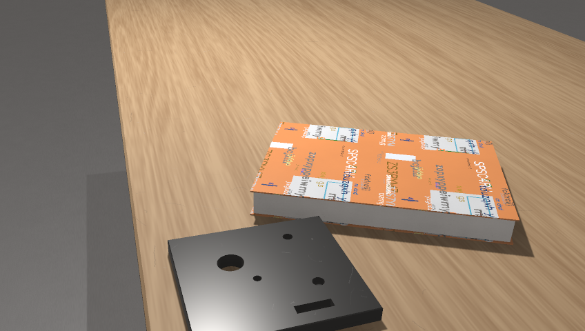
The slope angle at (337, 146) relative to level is 0 deg.
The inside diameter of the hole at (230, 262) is 1.6 cm.
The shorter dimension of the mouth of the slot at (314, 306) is 0.6 cm.
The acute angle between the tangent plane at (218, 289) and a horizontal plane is 0 deg.
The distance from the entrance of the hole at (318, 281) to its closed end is 0.3 cm.
